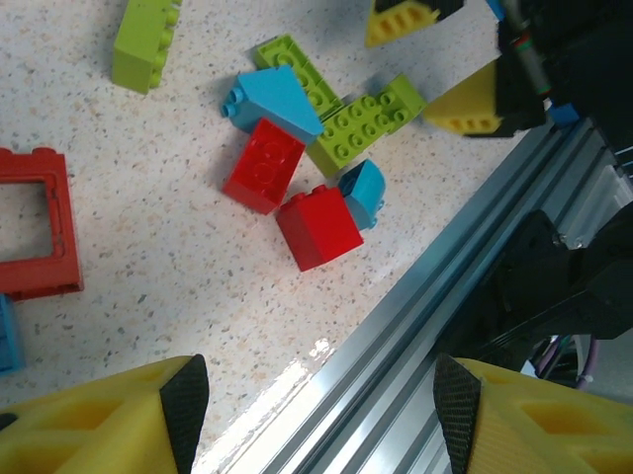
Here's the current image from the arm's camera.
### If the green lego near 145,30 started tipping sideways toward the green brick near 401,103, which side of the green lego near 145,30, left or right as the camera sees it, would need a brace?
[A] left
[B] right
[B] right

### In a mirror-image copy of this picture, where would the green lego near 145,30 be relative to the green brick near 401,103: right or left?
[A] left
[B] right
[B] right

